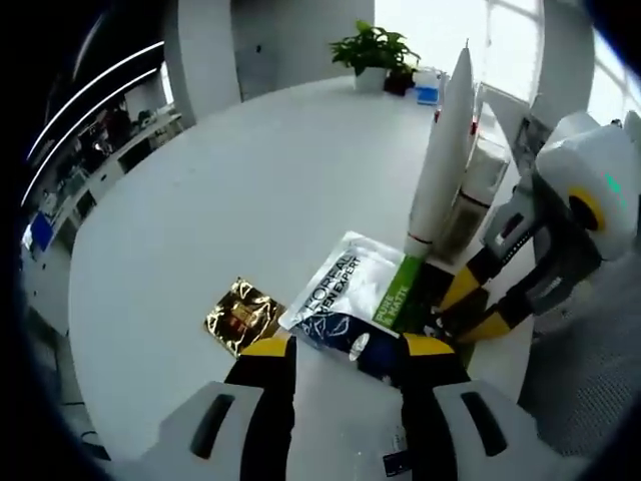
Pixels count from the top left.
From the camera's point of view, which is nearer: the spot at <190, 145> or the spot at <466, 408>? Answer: Pretty sure it's the spot at <466, 408>.
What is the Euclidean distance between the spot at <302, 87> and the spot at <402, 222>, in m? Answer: Roughly 1.143 meters.
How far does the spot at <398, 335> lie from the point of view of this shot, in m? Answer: Somewhere near 0.153 meters.
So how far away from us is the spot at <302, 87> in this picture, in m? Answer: It's roughly 0.928 meters from the lens.
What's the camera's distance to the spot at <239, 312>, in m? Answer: Somewhere near 0.170 meters.
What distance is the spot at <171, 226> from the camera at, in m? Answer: The camera is 0.246 meters from the spot at <171, 226>.
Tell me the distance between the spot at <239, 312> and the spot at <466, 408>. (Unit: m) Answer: 0.183 meters
